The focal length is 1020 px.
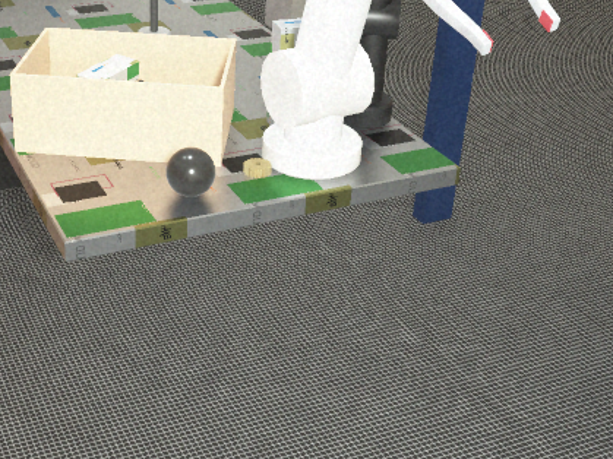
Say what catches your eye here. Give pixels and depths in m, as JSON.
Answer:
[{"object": "ball", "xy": [190, 171], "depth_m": 1.324}]

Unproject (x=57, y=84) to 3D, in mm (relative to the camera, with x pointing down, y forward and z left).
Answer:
(-202, 1391, 345)

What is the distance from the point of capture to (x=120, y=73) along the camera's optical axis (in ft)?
4.918

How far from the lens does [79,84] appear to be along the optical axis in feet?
4.562

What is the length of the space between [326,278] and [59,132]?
5.135 ft

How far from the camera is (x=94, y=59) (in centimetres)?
157.8

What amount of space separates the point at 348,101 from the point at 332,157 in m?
0.079

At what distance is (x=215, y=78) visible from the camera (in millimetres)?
1589

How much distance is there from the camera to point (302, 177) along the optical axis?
4.694 ft

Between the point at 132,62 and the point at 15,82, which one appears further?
the point at 132,62

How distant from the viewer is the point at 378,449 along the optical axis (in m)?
2.331

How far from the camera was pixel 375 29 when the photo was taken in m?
1.522

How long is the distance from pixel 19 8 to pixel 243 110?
0.651 meters

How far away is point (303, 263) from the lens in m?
2.971

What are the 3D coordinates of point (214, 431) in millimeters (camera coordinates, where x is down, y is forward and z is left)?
(457, 2331, 209)

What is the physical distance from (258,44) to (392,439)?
0.984 metres
